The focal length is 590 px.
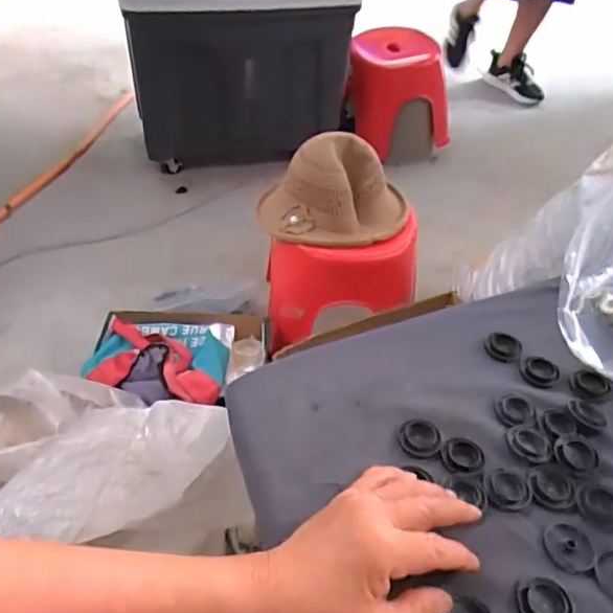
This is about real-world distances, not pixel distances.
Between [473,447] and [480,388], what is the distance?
0.069 metres

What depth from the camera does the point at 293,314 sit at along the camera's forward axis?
1.122 metres

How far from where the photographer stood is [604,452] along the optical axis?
46.5 centimetres

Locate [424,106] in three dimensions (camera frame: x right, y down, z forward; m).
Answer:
(0.361, -0.618, 1.830)

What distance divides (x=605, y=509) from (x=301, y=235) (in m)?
0.698

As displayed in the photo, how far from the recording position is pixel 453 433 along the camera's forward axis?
0.473m

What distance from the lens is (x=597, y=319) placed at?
22.97 inches

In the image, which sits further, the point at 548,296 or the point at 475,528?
the point at 548,296

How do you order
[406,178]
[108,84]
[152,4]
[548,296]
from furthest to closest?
[108,84] > [406,178] > [152,4] > [548,296]

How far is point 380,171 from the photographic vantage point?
3.565 feet

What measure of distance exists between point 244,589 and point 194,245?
1.202m

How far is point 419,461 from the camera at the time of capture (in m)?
0.450

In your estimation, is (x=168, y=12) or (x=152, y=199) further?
(x=152, y=199)

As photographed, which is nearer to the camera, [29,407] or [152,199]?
[29,407]

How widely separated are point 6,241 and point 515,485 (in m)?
1.339

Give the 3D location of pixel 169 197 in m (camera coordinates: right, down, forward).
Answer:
(-0.383, -0.305, 1.625)

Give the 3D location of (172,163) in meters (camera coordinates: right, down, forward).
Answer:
(-0.378, -0.400, 1.630)

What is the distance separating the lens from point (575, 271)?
53.8 cm

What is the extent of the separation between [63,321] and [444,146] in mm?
1347

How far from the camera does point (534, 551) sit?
40.7cm

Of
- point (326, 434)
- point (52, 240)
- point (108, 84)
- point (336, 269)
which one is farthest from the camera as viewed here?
point (108, 84)

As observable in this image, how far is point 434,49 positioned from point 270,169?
58.2 centimetres

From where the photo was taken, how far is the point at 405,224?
3.471ft
